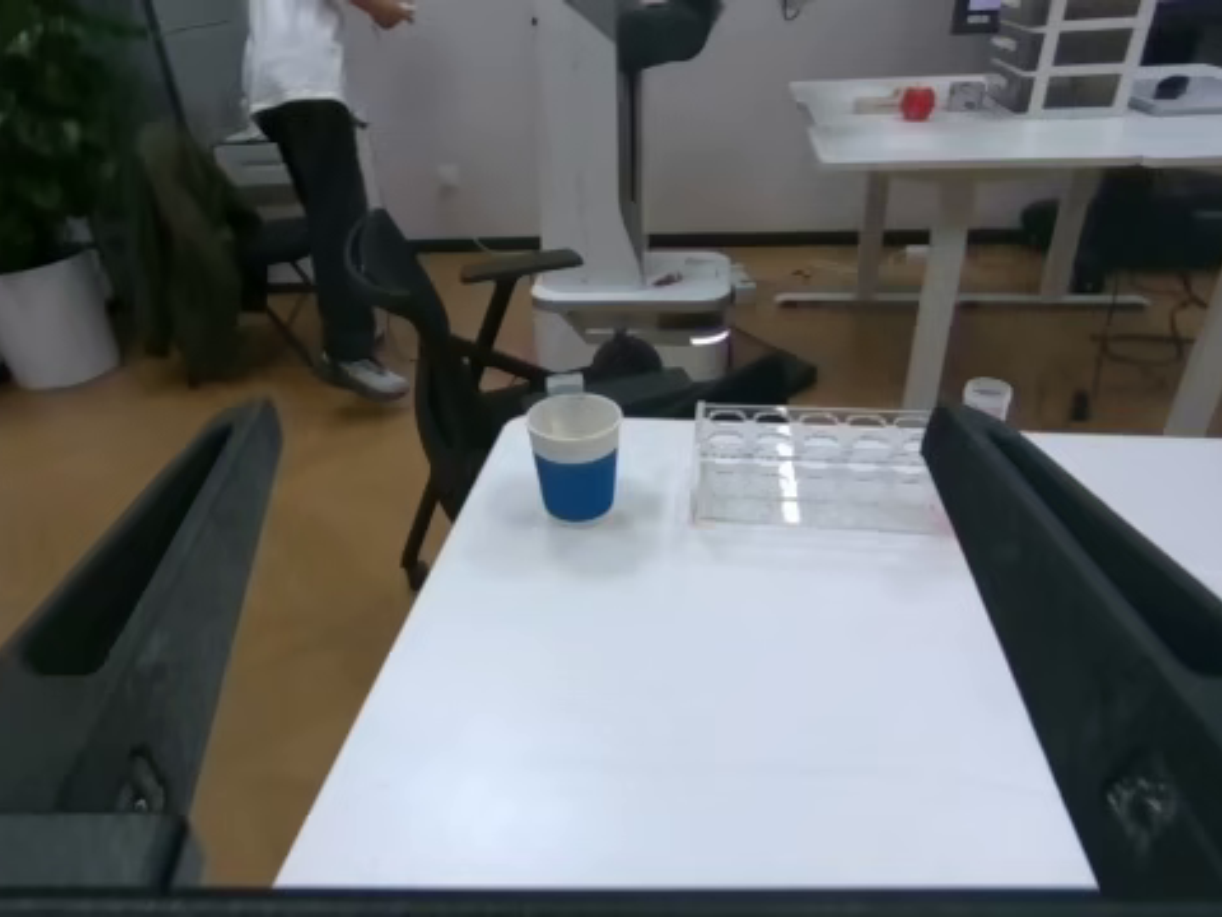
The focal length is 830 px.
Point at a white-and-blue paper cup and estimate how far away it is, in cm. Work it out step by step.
Position in the image: (571, 419)
Edge pixels: (575, 396), (575, 520)
Apparent span = 520 − 396 = 124 px
Actual span ≈ 10.4 cm
Distance from the camera = focal length × actual span / apparent span = 830 × 10.4 / 124 = 69.6 cm
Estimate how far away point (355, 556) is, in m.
1.863
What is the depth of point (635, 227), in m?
2.258
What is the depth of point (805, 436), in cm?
70.3
